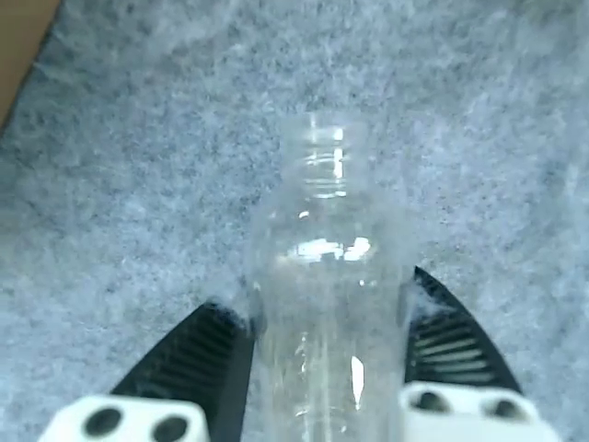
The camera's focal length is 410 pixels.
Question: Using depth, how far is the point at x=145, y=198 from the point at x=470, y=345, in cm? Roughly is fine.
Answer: Roughly 10 centimetres.

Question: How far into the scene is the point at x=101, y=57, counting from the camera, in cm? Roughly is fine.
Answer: Looks like 11 centimetres.

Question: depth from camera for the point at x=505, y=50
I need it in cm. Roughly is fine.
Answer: About 10 centimetres from the camera.

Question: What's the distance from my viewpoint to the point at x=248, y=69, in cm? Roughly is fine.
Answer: Depth: 11 centimetres.

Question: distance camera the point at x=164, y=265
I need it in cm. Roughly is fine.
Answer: About 14 centimetres.

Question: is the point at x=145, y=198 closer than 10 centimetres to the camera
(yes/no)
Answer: no

